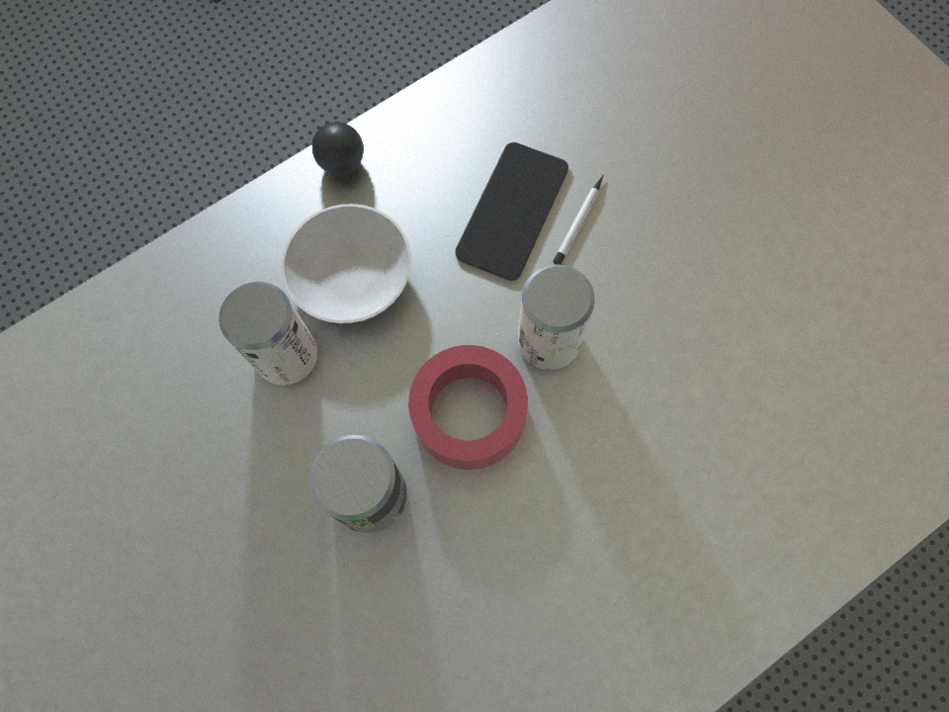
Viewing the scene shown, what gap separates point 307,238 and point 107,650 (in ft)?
1.459

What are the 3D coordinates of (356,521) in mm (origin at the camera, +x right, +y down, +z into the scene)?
(-101, 141, 681)

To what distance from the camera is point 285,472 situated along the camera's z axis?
795 mm

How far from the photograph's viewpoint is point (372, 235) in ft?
2.823

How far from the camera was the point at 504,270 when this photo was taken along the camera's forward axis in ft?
2.787

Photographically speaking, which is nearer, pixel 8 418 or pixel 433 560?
pixel 433 560

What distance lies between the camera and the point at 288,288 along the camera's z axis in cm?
81.5

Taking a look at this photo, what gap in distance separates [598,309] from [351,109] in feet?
4.366

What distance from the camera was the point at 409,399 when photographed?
2.514 feet

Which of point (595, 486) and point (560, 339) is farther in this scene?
point (595, 486)

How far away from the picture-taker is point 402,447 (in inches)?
31.51

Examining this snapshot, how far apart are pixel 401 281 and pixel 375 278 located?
0.040 meters

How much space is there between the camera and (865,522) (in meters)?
0.769

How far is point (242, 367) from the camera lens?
0.830 m

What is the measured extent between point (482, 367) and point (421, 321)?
0.102m

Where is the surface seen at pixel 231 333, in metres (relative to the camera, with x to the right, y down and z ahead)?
(-0.216, -0.020, 0.711)
